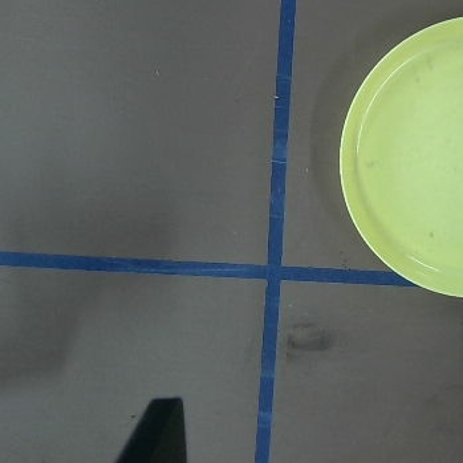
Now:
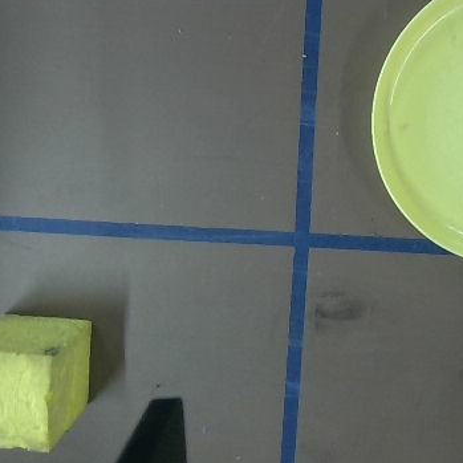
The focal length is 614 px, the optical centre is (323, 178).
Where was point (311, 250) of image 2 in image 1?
[282, 282]
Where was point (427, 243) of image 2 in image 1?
[394, 276]
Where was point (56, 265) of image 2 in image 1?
[34, 298]
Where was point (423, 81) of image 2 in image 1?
[389, 121]
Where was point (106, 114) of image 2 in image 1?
[86, 152]
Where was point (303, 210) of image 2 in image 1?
[275, 244]
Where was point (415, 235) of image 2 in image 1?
[383, 268]
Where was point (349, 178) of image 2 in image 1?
[319, 213]
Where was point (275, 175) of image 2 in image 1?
[248, 210]
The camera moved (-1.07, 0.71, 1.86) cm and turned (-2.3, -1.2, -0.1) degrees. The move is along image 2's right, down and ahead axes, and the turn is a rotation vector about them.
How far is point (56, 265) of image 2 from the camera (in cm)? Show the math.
Match in image 1: (34, 298)
Lens distortion: small
Corrected for the turn = (34, 298) rotated by (2.3, 1.2, 0.1) degrees = (51, 271)
Disparity in y = 271 - 265 = 6 px, too small to triangulate
Depth: about 41.0 cm
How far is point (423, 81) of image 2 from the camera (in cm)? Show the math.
Match in image 1: (389, 121)
Lens distortion: small
Corrected for the turn = (389, 121) rotated by (2.3, 1.2, 0.1) degrees = (402, 96)
Disparity in x = 402 - 423 = -21 px
Pixels from centre = 402 - 323 = 79 px
Depth = (focal length * move right - pixels from centre * move ahead) / disparity = (614 * (-1.07) - 79 * 1.86) / (-21) = (-656.98 - 146.94) / (-21) = -803.92 / (-21) = 38.3 cm
